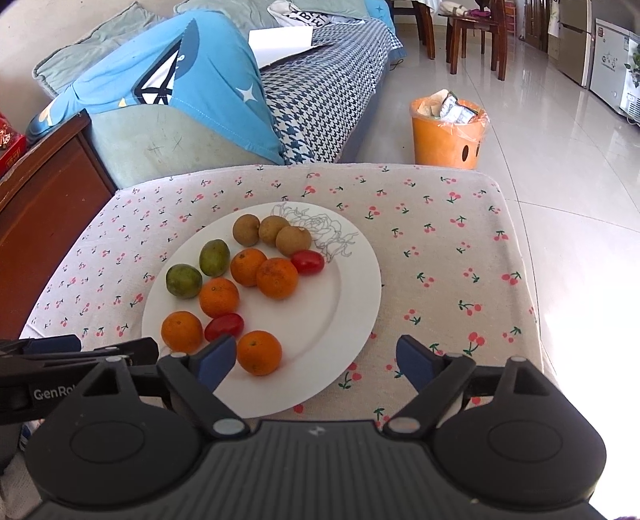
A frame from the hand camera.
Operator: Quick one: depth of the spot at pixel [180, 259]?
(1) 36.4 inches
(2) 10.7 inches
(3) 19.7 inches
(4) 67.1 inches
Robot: (2)
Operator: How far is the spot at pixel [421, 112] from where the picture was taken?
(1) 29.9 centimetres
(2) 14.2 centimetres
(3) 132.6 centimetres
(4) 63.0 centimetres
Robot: (4)
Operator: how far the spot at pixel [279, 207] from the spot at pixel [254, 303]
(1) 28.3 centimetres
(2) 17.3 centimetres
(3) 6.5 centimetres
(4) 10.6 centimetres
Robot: (4)
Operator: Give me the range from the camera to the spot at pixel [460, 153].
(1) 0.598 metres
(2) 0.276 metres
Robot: (1)
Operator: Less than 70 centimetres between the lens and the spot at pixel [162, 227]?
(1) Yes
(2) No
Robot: (1)
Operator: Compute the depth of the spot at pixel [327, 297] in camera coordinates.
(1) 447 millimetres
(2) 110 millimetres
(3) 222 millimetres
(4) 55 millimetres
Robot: (3)
